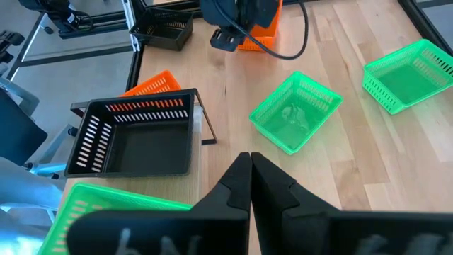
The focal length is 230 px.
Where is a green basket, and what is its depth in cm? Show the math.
Position in the image: (288, 117)
Edge pixels: (269, 139), (318, 83)
Size in pixels = sqrt((318 - 269)^2 + (139 - 83)^2) = 74 px
Actual size: about 15.4 cm
Distance from the camera = focal length * actual size / size in pixels = 230 * 15.4 / 74 = 47.9 cm
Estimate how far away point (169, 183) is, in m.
0.300
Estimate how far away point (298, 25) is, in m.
0.624
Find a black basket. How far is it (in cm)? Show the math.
Position in the image: (163, 28)
Edge pixels: (135, 24), (191, 32)
Size in pixels = sqrt((191 - 135)^2 + (32 - 24)^2) = 57 px
Actual size: about 16.6 cm
Distance from the camera = focal length * actual size / size in pixels = 230 * 16.6 / 57 = 67.0 cm
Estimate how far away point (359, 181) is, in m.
0.411
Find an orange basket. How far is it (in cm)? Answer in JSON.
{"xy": [163, 83], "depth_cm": 54.3}
